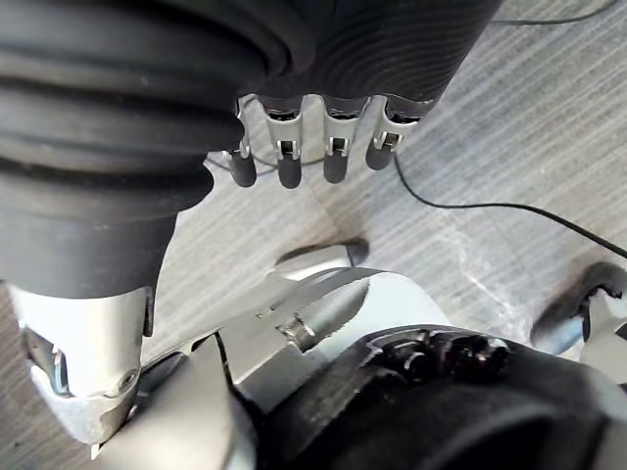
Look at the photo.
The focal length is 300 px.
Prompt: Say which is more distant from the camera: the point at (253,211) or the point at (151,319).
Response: the point at (253,211)

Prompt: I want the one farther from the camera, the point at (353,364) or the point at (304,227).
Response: the point at (304,227)

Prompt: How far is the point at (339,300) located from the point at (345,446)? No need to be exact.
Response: approximately 2 inches

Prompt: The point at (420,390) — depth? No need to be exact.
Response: approximately 3 inches

